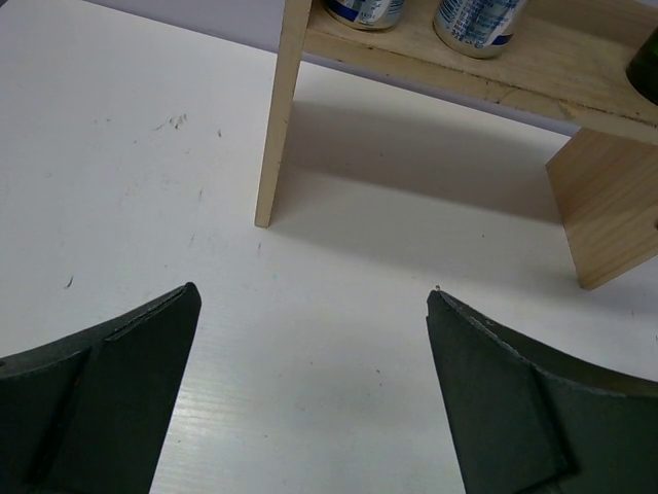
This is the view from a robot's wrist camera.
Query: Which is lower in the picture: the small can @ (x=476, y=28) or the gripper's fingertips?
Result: the gripper's fingertips
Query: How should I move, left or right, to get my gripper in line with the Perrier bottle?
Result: right
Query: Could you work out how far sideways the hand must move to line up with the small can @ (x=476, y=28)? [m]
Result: 0.095 to the right
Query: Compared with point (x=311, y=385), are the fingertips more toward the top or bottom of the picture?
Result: top
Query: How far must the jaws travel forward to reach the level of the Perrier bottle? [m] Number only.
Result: 0.204
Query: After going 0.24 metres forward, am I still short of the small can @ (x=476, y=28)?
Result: no
